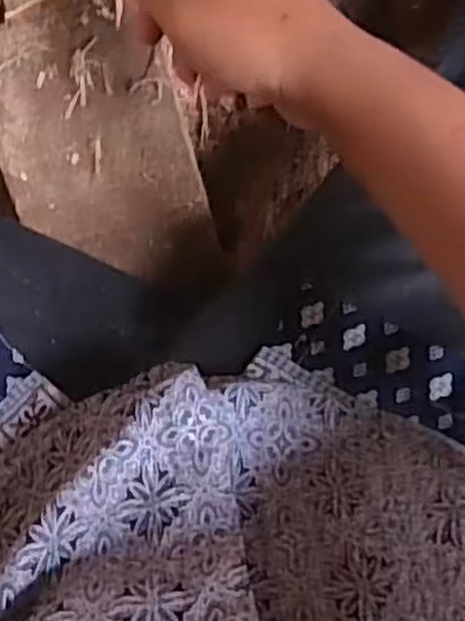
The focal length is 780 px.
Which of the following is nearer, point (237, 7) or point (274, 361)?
point (237, 7)

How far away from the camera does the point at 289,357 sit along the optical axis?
41.4 cm

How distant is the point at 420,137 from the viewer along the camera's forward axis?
0.305 m

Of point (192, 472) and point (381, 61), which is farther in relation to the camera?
point (192, 472)

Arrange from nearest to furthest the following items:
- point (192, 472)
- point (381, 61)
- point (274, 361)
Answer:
point (381, 61)
point (192, 472)
point (274, 361)

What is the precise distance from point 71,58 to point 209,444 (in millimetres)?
246

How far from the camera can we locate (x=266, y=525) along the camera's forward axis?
35.4 centimetres

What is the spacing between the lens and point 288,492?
37.0cm

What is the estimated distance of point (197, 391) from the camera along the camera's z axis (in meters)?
0.366

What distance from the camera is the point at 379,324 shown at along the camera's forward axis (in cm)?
41.5

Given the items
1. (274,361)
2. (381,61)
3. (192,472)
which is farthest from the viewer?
(274,361)

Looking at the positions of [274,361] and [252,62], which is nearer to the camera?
[252,62]

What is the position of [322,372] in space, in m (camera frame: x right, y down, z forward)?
(0.043, 0.030, 0.414)

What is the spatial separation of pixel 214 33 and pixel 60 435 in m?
0.202

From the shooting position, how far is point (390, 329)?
1.359 ft

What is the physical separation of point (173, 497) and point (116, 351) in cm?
11.8

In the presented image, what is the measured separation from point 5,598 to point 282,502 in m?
0.125

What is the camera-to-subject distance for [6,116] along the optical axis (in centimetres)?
45.4

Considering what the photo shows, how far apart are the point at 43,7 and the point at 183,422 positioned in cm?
26.0

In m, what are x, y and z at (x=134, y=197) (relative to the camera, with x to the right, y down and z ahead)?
(-0.062, -0.071, 0.484)

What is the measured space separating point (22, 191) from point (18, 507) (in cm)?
19.4

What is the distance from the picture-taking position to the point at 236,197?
23.33 inches

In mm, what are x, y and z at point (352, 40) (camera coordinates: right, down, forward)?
(48, -109, 318)
